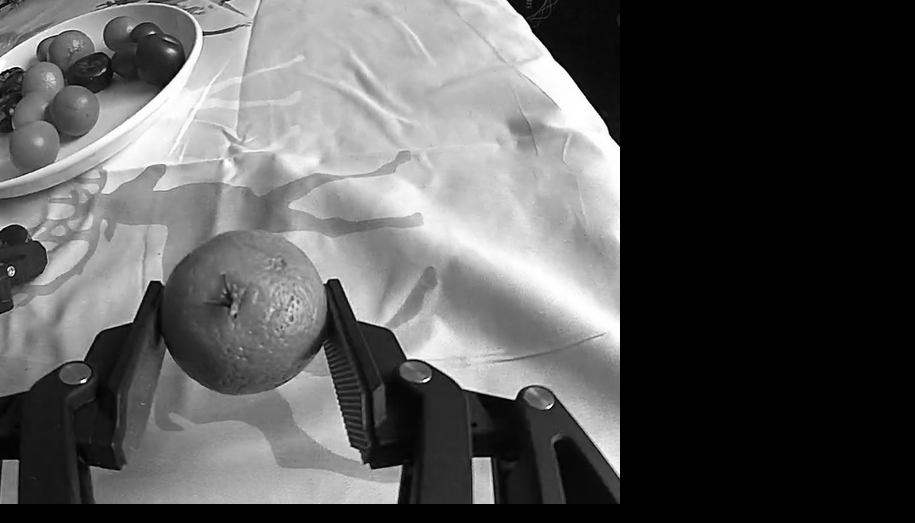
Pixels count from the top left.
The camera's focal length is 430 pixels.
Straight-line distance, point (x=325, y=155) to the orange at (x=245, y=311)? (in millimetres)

Measured in 3D, the distance from point (x=325, y=155) to the orange at (x=245, y=311) is 158 mm.

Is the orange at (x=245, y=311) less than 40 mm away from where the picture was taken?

no

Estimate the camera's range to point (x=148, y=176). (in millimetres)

The distance between the camera and point (x=148, y=176) comes out to 243 mm.

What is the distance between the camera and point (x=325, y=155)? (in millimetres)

The camera is separated from point (x=325, y=155) by 239 mm.

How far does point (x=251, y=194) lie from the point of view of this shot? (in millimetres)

Relative to the camera, point (x=251, y=194) sits at a depth of 223 mm.

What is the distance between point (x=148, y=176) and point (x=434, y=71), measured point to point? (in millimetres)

Measured point to point, point (x=148, y=176) and point (x=434, y=71) are 204 mm apart.

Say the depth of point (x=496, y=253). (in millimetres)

In camera coordinates, point (x=496, y=253) has a depth of 181 mm.

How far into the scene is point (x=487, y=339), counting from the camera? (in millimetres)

In camera coordinates, point (x=487, y=339) has a depth of 164 mm.

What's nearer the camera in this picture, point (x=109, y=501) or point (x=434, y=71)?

Of point (x=109, y=501) and point (x=434, y=71), the shallower in depth is point (x=109, y=501).

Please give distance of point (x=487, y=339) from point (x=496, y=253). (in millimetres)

distance from point (x=487, y=339) to point (x=496, y=253) is roughly 40 mm

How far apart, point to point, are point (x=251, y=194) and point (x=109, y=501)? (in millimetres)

The distance separating point (x=251, y=194) and point (x=109, y=501) is roughly 165 mm.

